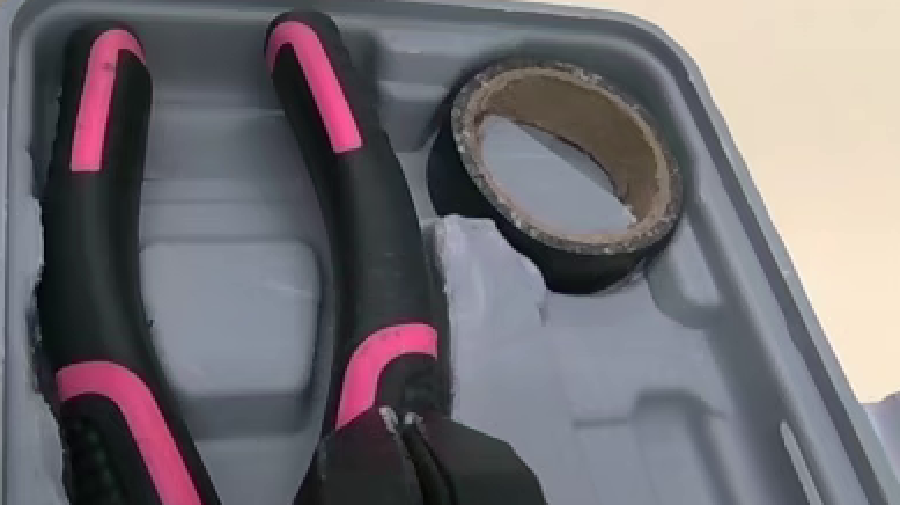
> Let's figure out how wide the tape roll is. Roughly is fine.
41 mm
> Report the depth value at the tape roll. Roughly is fine.
157 mm
